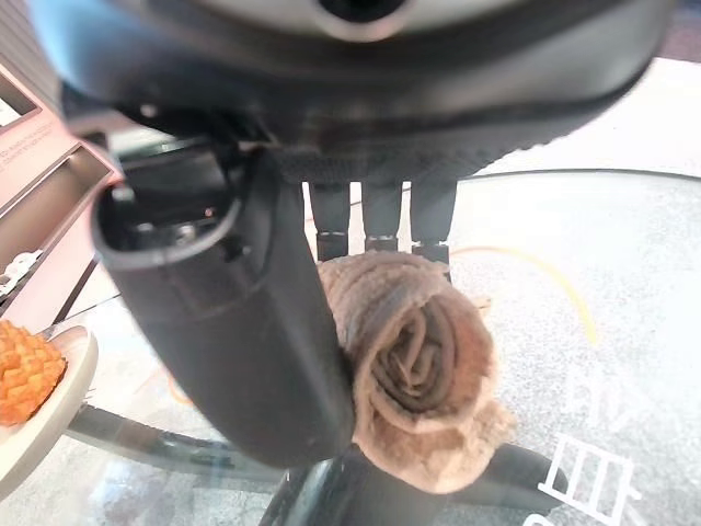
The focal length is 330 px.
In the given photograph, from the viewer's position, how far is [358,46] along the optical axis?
44mm

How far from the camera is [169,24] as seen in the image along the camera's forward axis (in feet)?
0.132

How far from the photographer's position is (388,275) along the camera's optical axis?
3.78 inches

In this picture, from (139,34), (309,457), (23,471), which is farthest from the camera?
(23,471)

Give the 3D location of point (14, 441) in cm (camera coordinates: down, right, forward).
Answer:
(15.2, -29.7, 28.5)

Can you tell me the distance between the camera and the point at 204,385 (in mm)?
69

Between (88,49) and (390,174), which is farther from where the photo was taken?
(390,174)

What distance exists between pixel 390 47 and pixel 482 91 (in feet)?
0.050

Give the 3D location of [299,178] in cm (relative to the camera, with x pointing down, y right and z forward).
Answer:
(-2.0, -1.1, 7.2)

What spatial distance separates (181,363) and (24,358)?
369 mm

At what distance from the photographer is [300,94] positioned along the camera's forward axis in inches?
1.93

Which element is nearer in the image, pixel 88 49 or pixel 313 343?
pixel 88 49

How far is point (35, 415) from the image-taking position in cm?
30.4

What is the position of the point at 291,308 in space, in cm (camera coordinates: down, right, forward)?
(0.8, -1.2, 6.7)

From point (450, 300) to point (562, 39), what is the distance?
0.060 metres

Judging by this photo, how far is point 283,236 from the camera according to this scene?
0.211ft

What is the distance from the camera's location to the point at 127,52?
0.043 metres

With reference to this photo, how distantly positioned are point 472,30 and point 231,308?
56mm

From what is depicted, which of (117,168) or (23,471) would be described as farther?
(23,471)

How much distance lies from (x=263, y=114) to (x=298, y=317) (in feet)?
0.125

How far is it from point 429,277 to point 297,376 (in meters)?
0.045

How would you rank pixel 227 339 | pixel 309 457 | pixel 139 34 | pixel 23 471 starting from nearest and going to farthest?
pixel 139 34
pixel 227 339
pixel 309 457
pixel 23 471

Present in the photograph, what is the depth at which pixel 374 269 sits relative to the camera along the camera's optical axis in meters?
0.102
